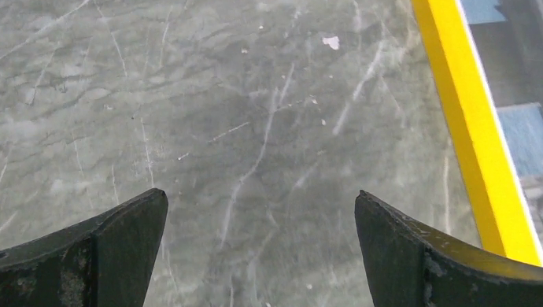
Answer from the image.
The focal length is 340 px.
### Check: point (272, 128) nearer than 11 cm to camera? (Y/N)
N

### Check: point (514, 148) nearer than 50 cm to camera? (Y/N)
Y

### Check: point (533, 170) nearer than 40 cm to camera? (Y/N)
Y

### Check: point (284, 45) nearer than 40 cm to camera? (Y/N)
Y

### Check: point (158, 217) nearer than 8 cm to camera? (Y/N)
N

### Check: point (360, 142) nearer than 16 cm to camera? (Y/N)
N

